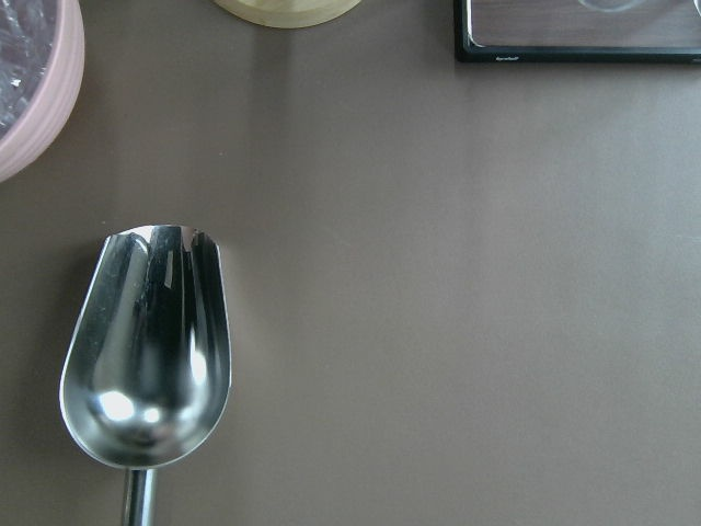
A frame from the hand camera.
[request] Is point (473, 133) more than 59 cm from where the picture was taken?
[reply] no
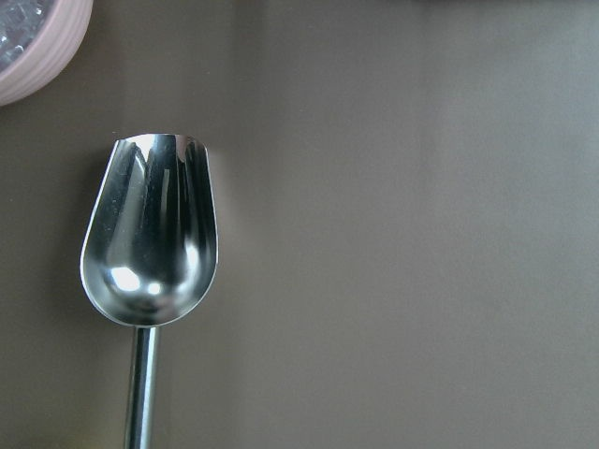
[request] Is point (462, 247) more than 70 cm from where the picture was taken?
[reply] no
